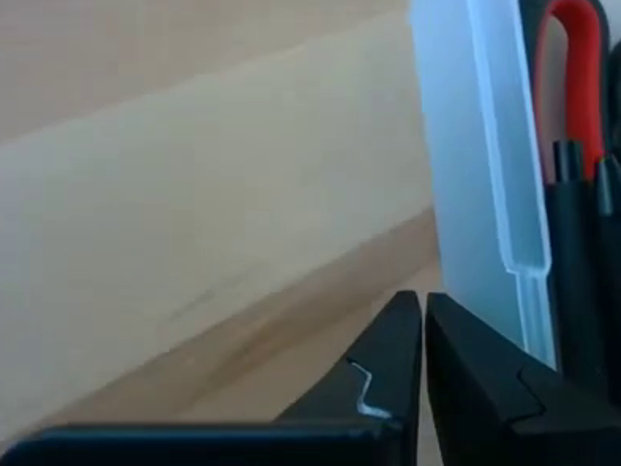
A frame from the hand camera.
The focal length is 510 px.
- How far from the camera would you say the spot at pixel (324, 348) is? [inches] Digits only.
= 4
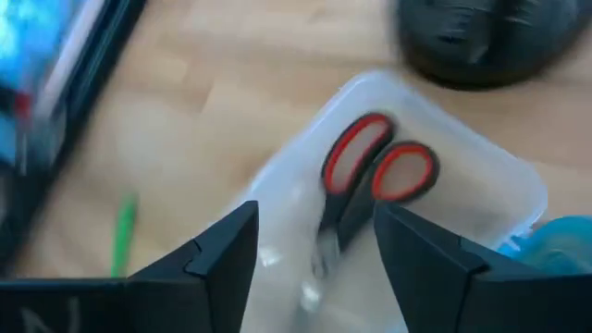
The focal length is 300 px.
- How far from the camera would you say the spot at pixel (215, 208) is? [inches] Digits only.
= 11
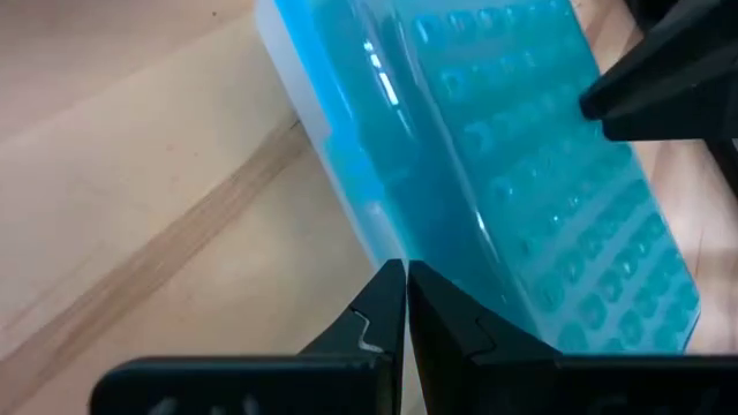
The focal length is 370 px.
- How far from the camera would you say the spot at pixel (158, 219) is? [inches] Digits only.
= 4
